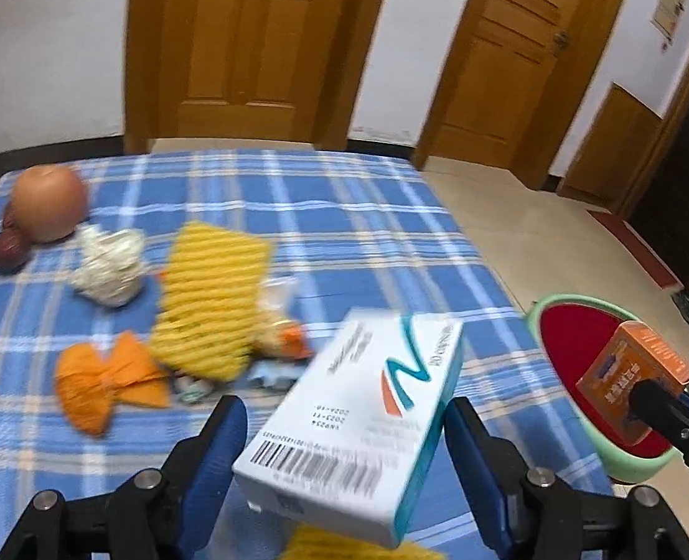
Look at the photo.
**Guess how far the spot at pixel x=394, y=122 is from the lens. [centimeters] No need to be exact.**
About 164 centimetres.

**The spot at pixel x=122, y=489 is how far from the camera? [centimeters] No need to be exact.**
About 6 centimetres.

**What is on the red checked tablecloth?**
The tablecloth is blue, not red.

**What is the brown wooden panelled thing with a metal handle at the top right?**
A door

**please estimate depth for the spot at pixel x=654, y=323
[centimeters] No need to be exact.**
About 142 centimetres.

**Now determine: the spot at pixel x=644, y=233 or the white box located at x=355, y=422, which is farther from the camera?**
The spot at pixel x=644, y=233.

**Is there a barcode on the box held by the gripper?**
Yes, there is.

